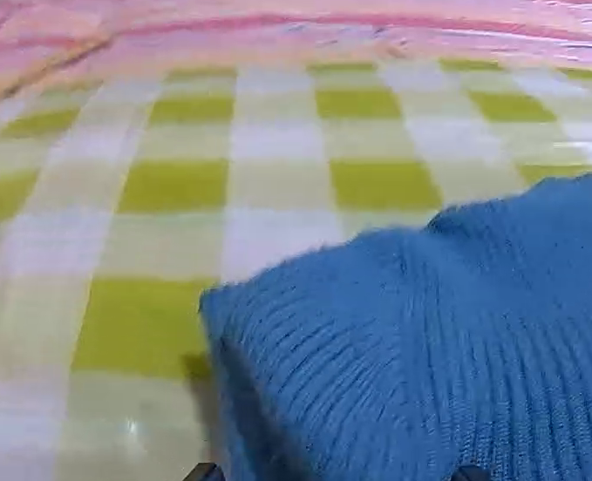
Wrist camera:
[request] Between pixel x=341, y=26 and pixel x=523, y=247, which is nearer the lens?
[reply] pixel x=523, y=247
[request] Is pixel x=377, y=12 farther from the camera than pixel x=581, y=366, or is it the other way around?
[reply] pixel x=377, y=12
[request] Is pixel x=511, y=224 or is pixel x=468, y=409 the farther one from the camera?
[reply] pixel x=511, y=224
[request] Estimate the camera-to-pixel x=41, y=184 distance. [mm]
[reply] 345
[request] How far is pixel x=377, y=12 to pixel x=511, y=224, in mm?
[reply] 517
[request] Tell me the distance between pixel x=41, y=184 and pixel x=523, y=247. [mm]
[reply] 255
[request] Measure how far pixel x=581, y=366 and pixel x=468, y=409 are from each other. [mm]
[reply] 39
